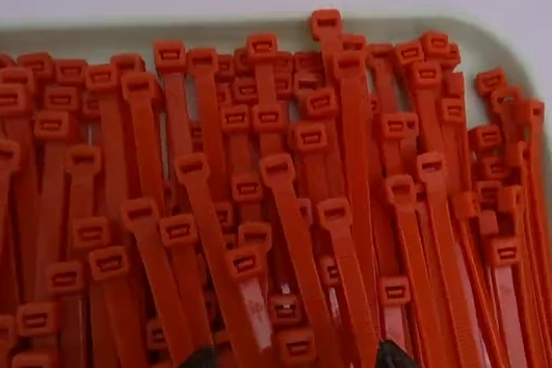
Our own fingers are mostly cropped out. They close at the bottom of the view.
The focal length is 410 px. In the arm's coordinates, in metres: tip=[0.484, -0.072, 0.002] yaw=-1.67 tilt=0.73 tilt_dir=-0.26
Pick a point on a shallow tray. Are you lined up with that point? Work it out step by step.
Shallow tray: at (89, 35)
Spot straight below the gripper: (292, 360)
Gap right in the picture ≈ -0.062 m
Gap up in the picture ≈ 0.094 m
Picture right, in the arm's axes = (cos(yaw), sin(yaw)) = (cos(-1.67), sin(-1.67)) = (-0.099, -0.995)
Picture up, in the arm's axes = (-sin(yaw), cos(yaw)) = (0.995, -0.099)
Move = gap right · picture right + gap up · picture up = -0.062 · (-0.099, -0.995) + 0.094 · (0.995, -0.099) = (0.100, 0.052) m
Target = tip + move = (0.484, -0.072) + (0.100, 0.052) = (0.584, -0.020) m
Distance to move = √(0.100² + 0.052²) = 0.113 m
Lined up (within 0.02 m)? 0.113 ≥ 0.02, so no
